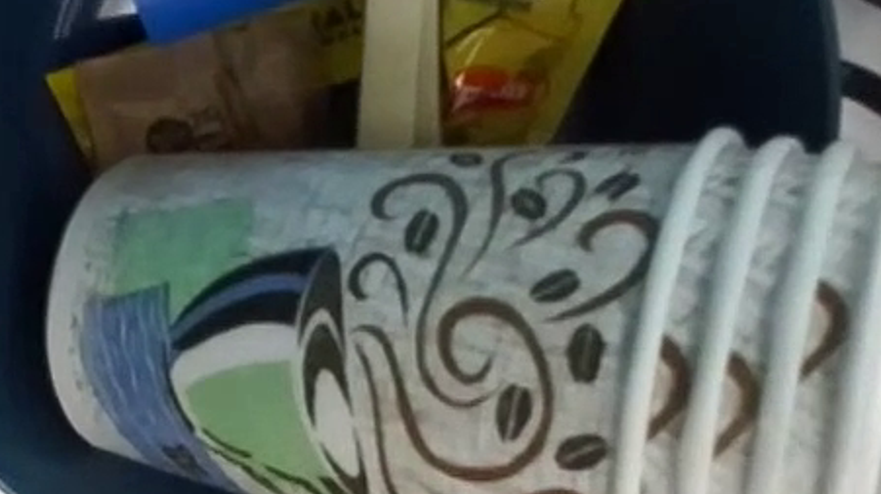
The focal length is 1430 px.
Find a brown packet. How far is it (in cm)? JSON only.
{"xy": [225, 88], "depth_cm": 28.7}
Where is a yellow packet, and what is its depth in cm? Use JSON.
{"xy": [528, 6], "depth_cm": 28.6}
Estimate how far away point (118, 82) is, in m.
0.284
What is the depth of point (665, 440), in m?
0.207
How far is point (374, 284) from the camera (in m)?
0.230
